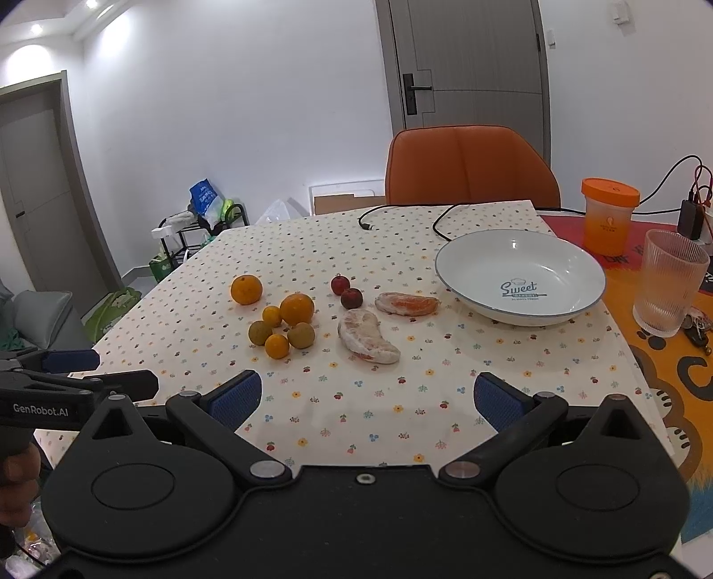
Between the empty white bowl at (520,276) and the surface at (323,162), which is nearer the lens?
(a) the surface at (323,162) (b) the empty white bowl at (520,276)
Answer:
b
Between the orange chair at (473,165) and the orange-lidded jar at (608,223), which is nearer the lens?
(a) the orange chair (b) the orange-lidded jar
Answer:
b
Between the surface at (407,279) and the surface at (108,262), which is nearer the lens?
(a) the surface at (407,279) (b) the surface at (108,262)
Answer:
a
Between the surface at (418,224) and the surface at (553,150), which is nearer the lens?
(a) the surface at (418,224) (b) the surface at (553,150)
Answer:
a
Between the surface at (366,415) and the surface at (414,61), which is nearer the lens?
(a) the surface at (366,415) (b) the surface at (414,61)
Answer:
a
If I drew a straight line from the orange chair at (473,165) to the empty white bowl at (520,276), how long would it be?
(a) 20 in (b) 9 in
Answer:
a
